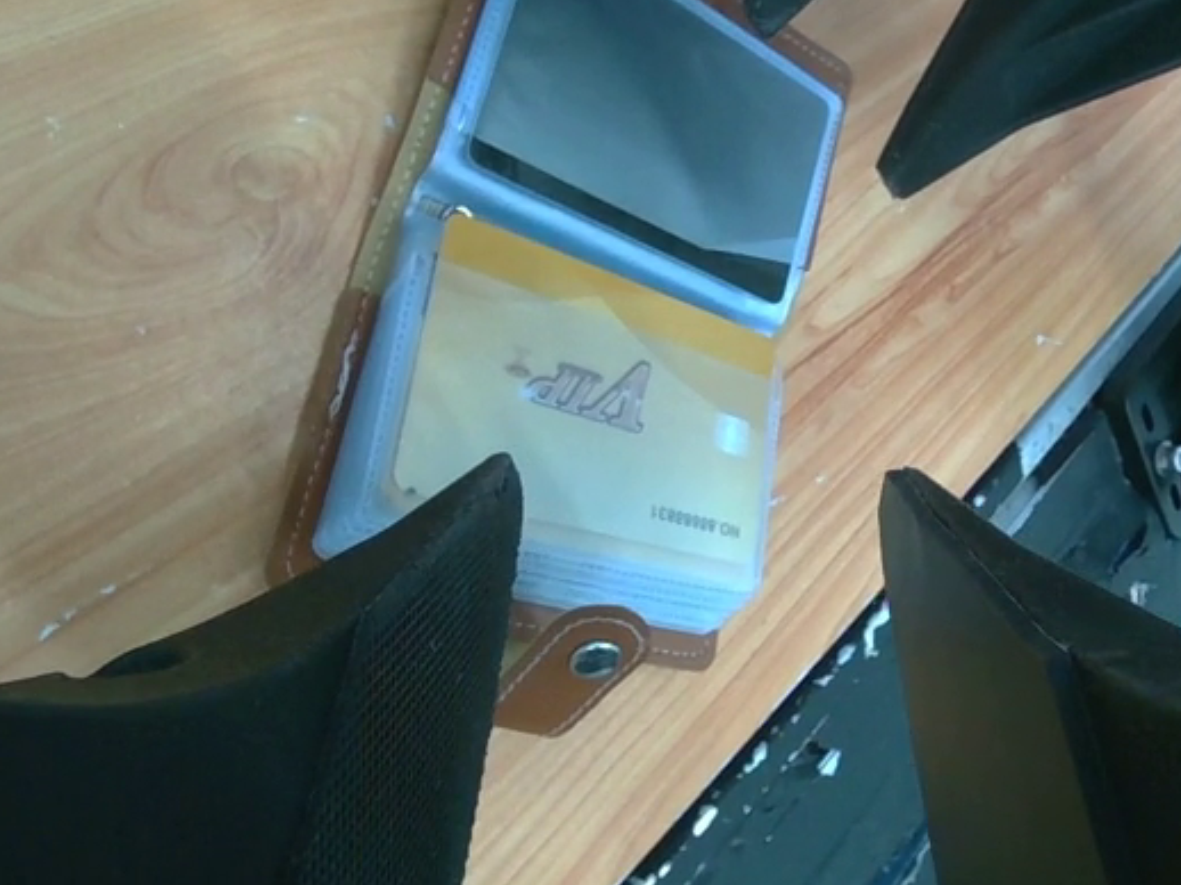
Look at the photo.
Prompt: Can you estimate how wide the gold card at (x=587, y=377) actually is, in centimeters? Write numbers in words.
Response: six centimetres

